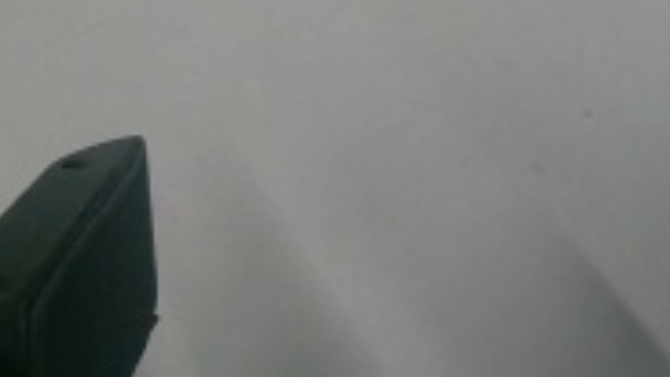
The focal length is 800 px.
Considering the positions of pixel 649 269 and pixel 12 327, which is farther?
pixel 649 269

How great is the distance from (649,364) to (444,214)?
3.6cm

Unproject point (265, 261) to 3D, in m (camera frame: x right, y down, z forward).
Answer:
(-0.011, 0.011, 0.127)

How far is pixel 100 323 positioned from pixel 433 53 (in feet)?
0.281

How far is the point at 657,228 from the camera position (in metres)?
0.121

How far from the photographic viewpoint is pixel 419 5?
146mm

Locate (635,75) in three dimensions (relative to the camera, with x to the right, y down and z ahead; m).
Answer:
(0.051, -0.019, 0.133)

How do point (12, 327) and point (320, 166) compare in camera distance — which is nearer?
point (12, 327)

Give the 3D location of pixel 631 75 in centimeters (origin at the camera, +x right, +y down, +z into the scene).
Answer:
(5.0, -1.9, 13.3)

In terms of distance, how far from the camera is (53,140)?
144 millimetres

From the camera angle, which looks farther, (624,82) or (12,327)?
(624,82)

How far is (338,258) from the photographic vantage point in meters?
0.126

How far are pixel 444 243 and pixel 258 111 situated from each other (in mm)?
41

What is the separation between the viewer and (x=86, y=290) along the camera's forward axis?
7.1cm

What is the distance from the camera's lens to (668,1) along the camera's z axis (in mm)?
139

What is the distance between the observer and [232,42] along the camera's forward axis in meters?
0.148

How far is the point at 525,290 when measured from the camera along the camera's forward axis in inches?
4.70

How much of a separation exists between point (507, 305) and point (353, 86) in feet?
0.154

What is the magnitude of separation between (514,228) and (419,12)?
46 mm

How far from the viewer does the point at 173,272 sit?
0.423ft
